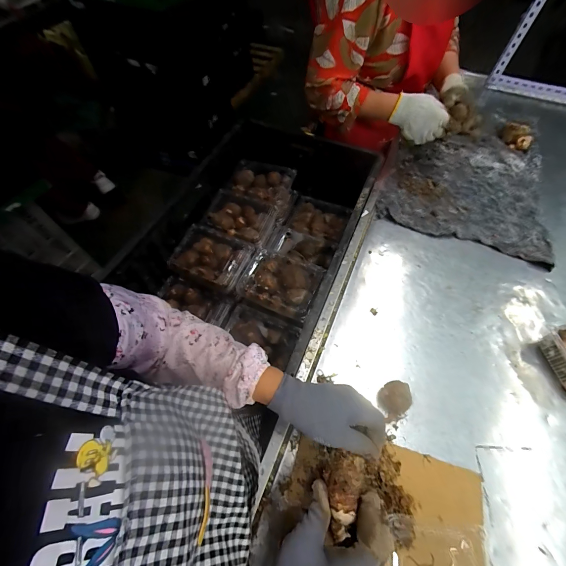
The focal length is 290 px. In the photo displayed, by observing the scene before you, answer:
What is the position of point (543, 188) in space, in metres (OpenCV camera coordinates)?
(0.651, -0.235, 0.718)

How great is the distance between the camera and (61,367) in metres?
0.17

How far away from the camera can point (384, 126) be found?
733 millimetres

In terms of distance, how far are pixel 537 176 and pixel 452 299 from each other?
18.16 inches

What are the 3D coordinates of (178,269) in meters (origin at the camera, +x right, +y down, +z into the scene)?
(-0.237, -0.030, 0.655)

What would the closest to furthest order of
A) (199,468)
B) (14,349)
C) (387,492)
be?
(14,349) < (199,468) < (387,492)

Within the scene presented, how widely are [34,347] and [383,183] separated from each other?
73.0 cm

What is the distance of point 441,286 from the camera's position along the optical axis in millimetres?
596

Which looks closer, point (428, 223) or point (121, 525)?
point (121, 525)

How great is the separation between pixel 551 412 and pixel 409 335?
0.828 ft

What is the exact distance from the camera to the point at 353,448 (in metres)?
0.33

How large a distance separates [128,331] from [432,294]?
547mm

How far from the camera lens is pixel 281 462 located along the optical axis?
443 mm

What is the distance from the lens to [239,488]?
0.941 feet

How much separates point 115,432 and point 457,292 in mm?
622

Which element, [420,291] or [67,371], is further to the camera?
[420,291]

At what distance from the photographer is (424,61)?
1.982 ft

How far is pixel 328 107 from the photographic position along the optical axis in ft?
2.13

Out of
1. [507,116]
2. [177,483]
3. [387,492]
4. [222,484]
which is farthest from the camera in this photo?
[507,116]

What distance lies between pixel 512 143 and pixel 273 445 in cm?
94.4

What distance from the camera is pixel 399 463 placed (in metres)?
0.43

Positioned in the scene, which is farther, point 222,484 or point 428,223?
point 428,223

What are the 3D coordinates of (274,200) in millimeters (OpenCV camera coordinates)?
(-22, -209, 731)
